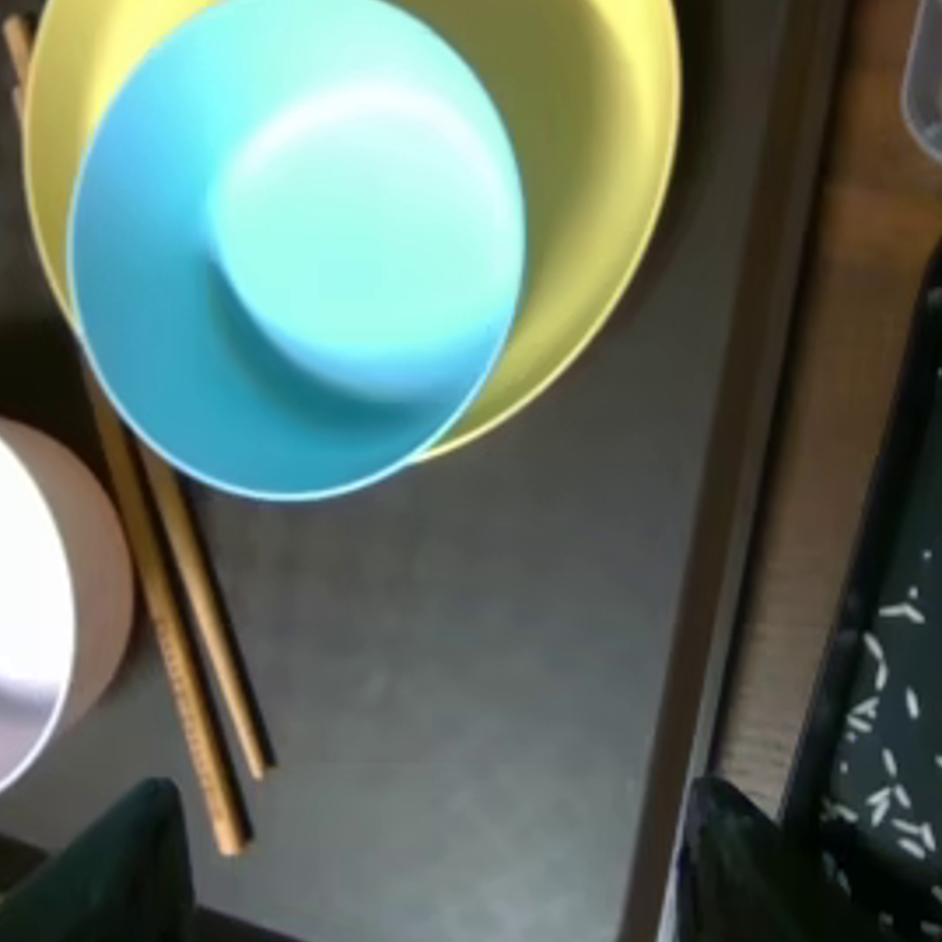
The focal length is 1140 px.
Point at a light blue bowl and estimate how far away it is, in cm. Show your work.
Location: (302, 187)
Edge pixels: (71, 243), (523, 243)
Span in pixels = 523 - 71 = 452 px
Physical span: about 11.4 cm
Distance from the camera = focal length * physical span / span in pixels = 1140 * 11.4 / 452 = 28.8 cm
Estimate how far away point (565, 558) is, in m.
0.297
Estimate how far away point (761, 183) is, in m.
0.273
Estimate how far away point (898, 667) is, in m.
0.270
